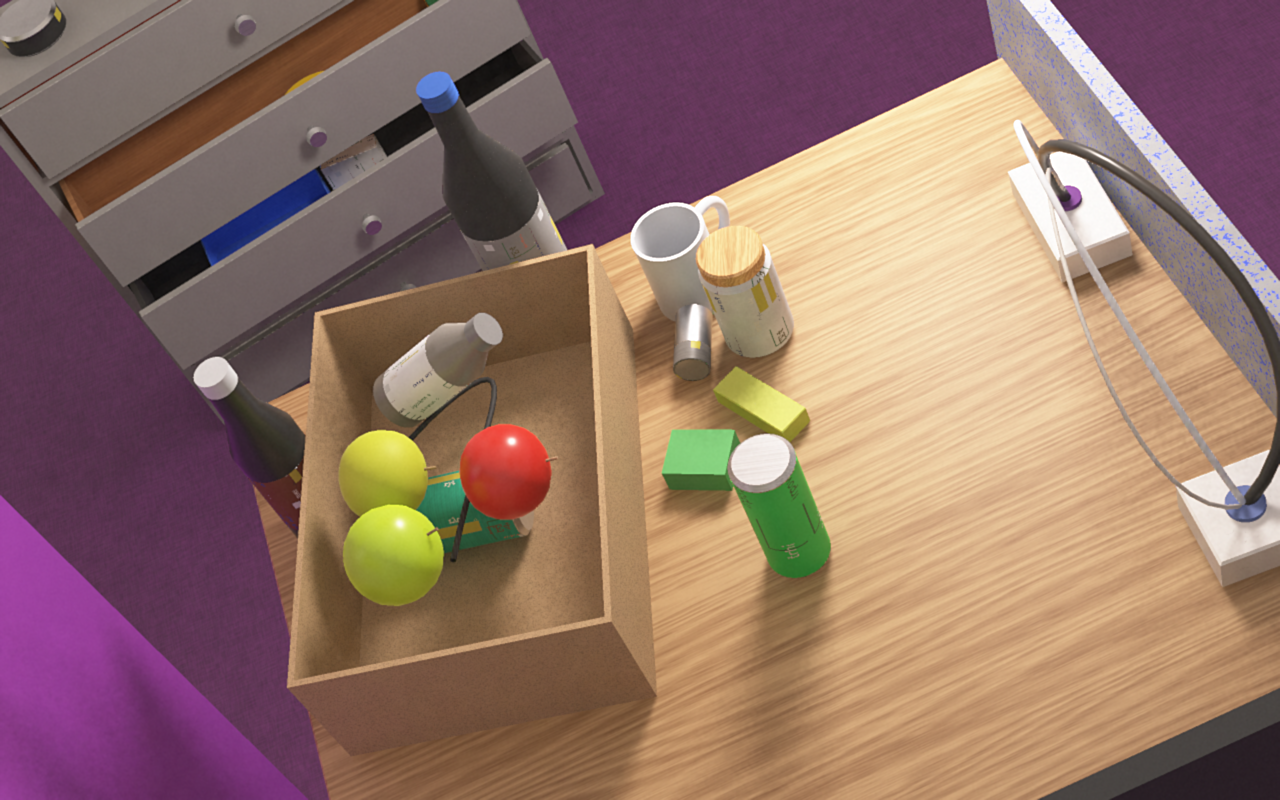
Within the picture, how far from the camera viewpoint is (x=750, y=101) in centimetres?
299.3

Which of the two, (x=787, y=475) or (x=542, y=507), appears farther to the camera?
(x=542, y=507)

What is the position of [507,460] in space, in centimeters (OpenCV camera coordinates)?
(-10.5, 4.8, 146.9)

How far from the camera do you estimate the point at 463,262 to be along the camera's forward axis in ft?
9.502

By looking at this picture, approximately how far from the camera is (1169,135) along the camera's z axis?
269.5 cm

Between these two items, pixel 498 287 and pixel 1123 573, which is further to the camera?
pixel 498 287

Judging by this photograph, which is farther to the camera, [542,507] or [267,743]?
[267,743]

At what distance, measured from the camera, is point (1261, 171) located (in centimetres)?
260.8

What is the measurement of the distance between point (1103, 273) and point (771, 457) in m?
0.377

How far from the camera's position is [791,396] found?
159.7 centimetres

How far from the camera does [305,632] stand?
57.62 inches

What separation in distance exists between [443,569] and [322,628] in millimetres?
134

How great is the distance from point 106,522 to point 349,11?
0.877 m

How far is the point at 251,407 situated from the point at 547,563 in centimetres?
27.7

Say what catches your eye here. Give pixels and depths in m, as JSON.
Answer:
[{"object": "mug", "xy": [669, 240], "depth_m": 1.684}, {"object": "jar", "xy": [744, 291], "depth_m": 1.557}]

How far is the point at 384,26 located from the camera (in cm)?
265.8

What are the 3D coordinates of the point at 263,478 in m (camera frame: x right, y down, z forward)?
(-0.315, 0.066, 1.553)

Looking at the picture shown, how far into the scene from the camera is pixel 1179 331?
59.82 inches
